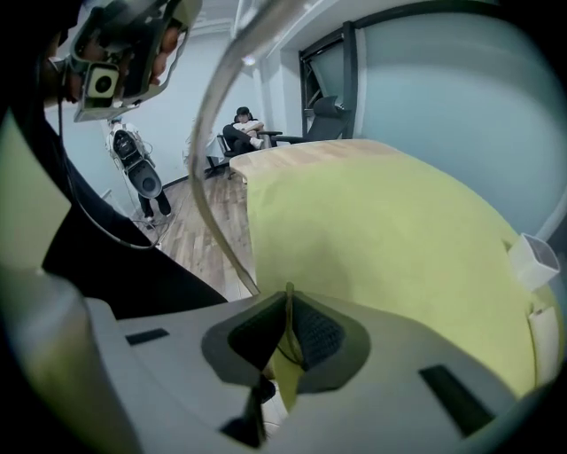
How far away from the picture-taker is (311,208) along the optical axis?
197 millimetres

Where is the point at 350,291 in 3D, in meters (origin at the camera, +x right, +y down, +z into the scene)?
(0.059, 0.062, 0.110)

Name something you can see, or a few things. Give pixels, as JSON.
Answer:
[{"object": "glasses", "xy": [228, 248]}]

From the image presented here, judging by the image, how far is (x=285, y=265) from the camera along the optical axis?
13.8 cm

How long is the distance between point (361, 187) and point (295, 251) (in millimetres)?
192

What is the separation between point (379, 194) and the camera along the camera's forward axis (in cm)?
21.8

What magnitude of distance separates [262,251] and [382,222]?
169mm

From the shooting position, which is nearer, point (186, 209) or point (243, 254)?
point (243, 254)

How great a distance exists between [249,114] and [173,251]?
218.2 cm

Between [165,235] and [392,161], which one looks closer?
[392,161]

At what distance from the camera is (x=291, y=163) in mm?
349

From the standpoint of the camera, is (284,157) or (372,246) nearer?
(372,246)

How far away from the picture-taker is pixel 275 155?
1.379 feet

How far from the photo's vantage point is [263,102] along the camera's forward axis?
1.743m

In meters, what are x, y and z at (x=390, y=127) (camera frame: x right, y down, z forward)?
(0.808, -0.765, 0.744)

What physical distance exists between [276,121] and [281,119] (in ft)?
0.694

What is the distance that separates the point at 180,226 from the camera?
4.288ft

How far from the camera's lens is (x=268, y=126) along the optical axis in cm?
202.1
